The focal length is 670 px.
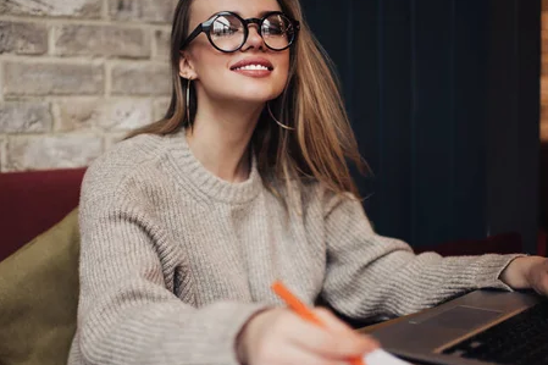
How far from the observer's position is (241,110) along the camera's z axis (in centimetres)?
148

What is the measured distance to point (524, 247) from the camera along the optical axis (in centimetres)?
237

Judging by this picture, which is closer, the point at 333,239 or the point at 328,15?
the point at 333,239

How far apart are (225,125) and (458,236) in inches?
43.6

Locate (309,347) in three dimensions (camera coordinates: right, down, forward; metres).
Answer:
(0.04, 0.17, 0.68)

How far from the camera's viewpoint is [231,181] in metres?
1.52

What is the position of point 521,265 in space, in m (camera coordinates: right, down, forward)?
(0.47, 0.16, 1.26)

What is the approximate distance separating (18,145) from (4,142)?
0.04 meters

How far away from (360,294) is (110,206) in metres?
0.66

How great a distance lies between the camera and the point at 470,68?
7.39ft

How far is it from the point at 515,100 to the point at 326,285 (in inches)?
44.2

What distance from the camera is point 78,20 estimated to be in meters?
1.85

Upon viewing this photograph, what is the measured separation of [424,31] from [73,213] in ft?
4.30

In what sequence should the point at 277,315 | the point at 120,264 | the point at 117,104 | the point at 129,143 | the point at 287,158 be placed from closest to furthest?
the point at 277,315
the point at 120,264
the point at 129,143
the point at 287,158
the point at 117,104

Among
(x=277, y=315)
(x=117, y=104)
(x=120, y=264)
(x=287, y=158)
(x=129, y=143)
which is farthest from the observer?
(x=117, y=104)

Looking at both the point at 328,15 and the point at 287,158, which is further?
the point at 328,15

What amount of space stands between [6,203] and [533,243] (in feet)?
5.93

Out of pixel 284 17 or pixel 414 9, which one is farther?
pixel 414 9

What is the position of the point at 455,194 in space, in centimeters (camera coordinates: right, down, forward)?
(61, 4, 225)

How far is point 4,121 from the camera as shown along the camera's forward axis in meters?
1.74

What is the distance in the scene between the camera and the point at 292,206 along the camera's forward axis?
155cm

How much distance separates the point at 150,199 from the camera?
127 centimetres

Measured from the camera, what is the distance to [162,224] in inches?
51.0
